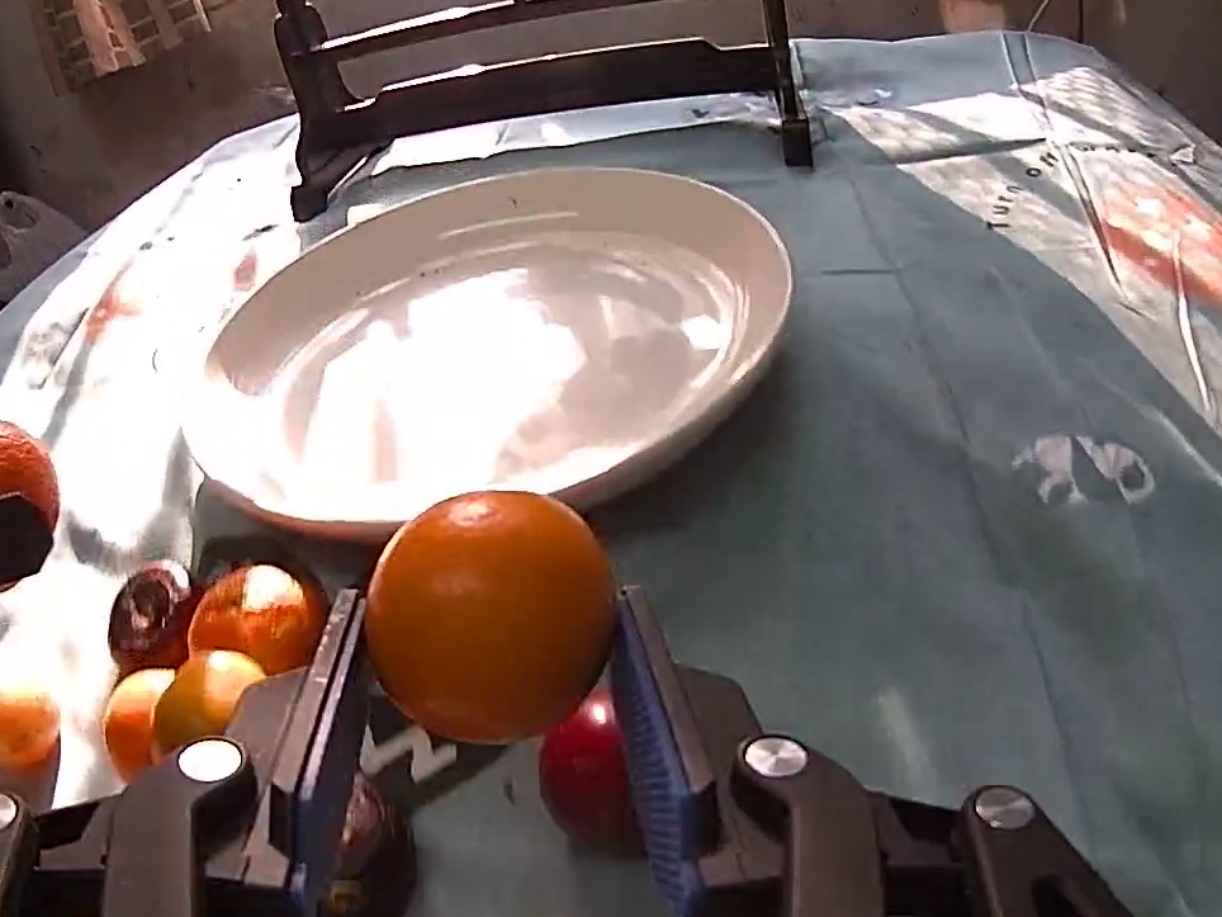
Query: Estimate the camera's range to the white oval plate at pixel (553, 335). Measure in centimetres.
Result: Around 33.1 centimetres.
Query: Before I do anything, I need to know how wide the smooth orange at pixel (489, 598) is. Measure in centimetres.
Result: It's about 3.5 centimetres across.
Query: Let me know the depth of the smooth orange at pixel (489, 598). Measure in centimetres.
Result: Estimated at 10.1 centimetres.
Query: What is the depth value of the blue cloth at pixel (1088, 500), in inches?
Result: Its depth is about 7.1 inches.
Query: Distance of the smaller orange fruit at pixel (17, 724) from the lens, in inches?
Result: Its depth is about 8.2 inches.
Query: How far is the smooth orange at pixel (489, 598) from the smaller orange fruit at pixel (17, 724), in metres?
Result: Around 0.207 metres.
